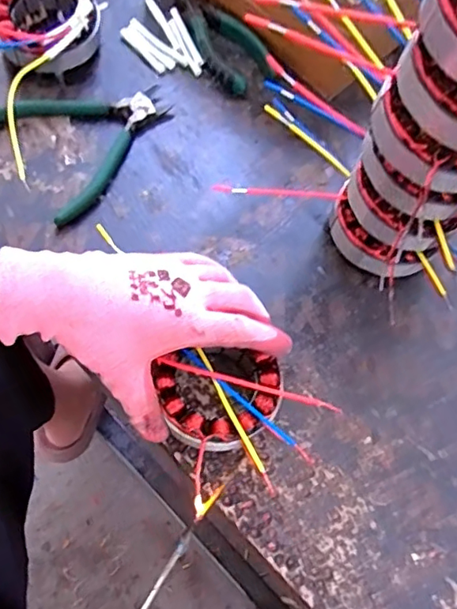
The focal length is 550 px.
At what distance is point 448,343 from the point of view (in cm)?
42.8

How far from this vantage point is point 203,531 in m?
0.717

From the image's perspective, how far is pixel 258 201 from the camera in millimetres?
465

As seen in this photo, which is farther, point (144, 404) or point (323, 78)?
point (323, 78)

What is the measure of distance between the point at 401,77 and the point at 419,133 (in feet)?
0.109

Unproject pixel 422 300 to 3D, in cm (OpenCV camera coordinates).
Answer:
(14.9, 0.0, 44.2)

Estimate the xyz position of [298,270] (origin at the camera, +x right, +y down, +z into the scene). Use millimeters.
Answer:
(54, -24, 446)

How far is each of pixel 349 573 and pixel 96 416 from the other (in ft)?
1.547

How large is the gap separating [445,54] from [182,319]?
19.3 cm

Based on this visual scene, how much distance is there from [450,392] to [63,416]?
0.483 meters

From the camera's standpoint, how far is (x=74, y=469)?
34.31 inches

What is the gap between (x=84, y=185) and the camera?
1.474 feet

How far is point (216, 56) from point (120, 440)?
1.624ft

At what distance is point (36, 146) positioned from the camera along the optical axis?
0.467 metres

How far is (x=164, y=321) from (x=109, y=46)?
0.316 m

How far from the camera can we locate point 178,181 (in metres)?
0.467

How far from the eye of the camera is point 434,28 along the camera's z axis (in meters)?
0.313

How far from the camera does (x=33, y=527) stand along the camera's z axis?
82.7 cm

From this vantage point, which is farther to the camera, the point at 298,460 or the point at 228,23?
the point at 228,23

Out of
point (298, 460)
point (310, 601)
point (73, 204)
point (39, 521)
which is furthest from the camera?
point (39, 521)

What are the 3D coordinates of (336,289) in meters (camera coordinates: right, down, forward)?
(0.082, -0.009, 0.438)

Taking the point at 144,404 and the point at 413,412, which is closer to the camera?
the point at 144,404

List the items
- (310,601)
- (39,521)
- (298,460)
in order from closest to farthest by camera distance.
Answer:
(310,601), (298,460), (39,521)
